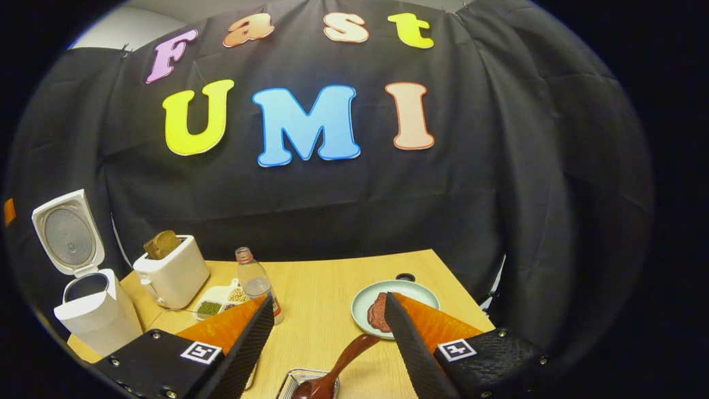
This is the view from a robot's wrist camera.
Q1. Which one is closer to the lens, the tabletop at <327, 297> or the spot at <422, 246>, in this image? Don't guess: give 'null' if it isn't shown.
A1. the tabletop at <327, 297>

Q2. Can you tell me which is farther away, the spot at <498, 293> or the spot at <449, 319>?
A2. the spot at <498, 293>

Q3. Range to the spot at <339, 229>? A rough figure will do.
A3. 801 mm

